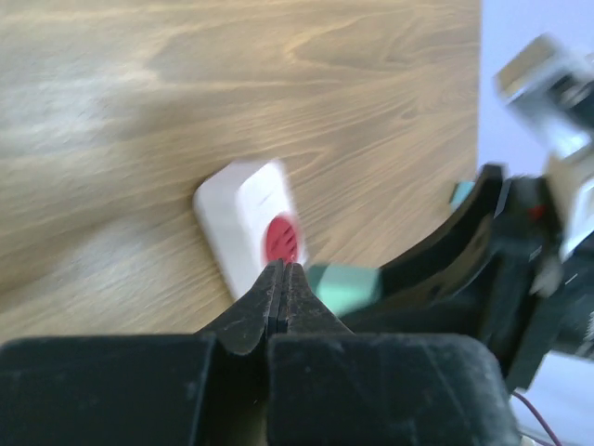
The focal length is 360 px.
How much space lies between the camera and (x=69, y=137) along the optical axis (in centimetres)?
15.0

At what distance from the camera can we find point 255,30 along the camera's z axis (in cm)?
21.8

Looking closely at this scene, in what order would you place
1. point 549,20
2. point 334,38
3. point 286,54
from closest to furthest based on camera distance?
point 286,54
point 334,38
point 549,20

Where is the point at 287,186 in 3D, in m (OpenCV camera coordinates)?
(-0.009, -0.030, 0.258)

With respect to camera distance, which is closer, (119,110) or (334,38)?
(119,110)

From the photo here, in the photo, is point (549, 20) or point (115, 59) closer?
point (115, 59)

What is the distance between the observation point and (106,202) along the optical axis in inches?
6.51

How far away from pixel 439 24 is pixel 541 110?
36.1cm

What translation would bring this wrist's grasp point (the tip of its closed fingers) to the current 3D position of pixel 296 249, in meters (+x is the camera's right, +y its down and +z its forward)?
(0.004, -0.003, 0.078)

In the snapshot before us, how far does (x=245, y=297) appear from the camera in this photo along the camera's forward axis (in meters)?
0.102

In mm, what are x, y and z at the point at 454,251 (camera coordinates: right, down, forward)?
(85, 13, 198)

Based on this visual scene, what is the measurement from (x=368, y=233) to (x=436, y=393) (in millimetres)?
331

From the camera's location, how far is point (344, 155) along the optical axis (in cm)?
30.7

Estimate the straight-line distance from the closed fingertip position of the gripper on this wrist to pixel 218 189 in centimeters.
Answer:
6.5

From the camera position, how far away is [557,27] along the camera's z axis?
0.509m

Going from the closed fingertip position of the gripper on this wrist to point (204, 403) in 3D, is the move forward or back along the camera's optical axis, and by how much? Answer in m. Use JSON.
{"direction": "back", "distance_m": 0.112}

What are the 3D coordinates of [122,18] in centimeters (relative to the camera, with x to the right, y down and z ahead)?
(-7.9, -9.4, 16.0)

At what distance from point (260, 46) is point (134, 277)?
0.154 m

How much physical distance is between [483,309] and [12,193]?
0.197m

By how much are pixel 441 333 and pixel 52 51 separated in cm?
20.9

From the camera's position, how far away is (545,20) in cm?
51.4

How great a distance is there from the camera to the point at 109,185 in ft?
0.543

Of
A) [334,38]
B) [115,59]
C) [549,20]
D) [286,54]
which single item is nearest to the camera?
[115,59]

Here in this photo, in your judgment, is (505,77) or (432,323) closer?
(505,77)

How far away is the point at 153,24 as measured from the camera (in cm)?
17.1

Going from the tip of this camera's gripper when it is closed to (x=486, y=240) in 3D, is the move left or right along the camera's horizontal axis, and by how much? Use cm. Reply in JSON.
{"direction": "right", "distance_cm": 7.9}

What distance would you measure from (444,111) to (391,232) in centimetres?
19.2
